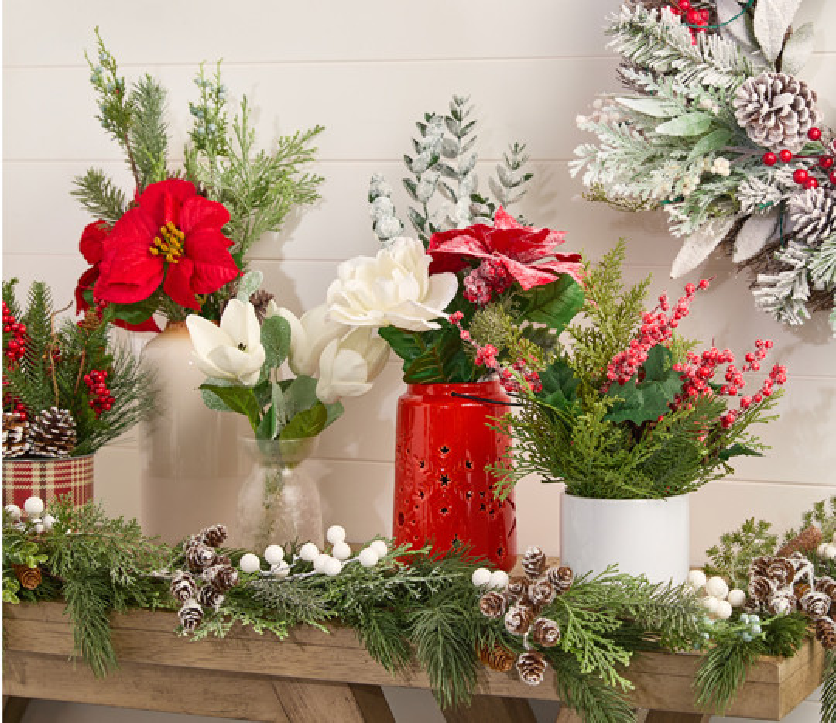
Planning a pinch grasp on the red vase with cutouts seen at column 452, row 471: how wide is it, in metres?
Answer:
approximately 0.11 metres
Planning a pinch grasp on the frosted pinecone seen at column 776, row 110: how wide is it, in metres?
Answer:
approximately 0.08 metres
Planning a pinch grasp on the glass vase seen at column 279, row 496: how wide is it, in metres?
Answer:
approximately 0.09 metres
